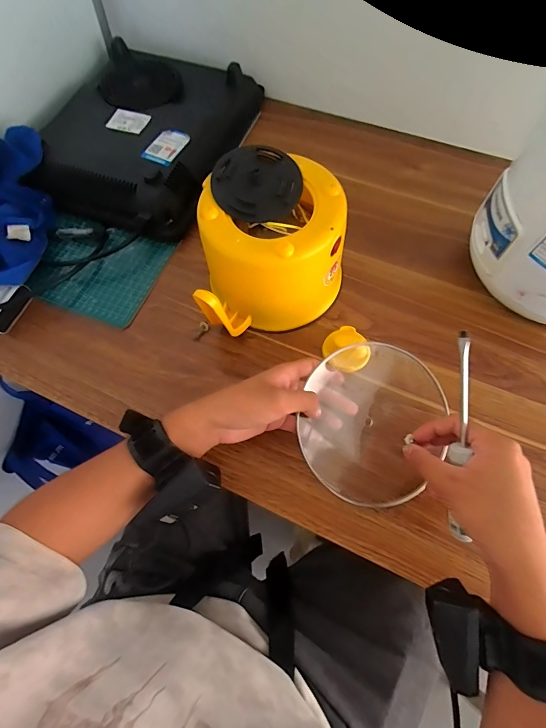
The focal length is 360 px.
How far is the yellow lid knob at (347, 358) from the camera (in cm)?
42.5
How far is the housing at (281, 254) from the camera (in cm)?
41.7
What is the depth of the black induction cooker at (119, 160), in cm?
54.9
